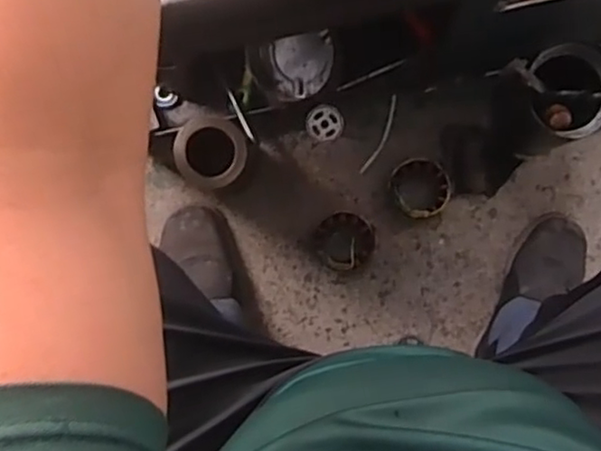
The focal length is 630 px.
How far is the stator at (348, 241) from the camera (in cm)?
91.5
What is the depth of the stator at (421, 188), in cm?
90.8
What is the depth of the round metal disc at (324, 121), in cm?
91.6
